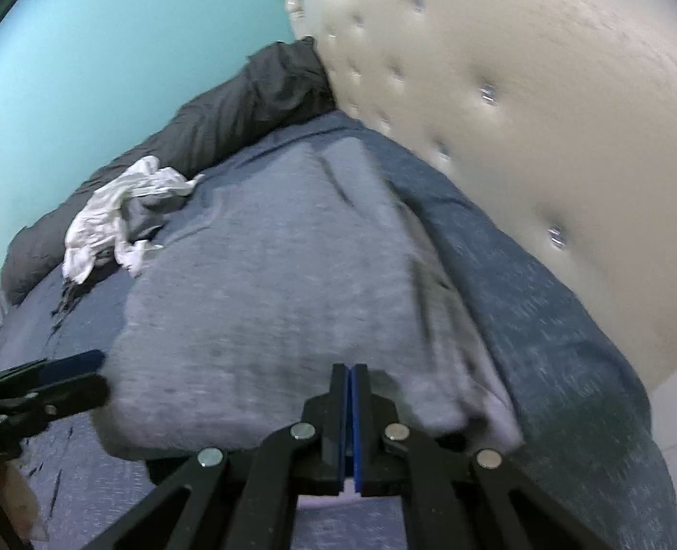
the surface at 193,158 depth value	77.2 cm
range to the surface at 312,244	17.7 cm
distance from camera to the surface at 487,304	21.2 cm
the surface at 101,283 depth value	56.0 cm
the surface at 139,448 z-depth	10.9 cm
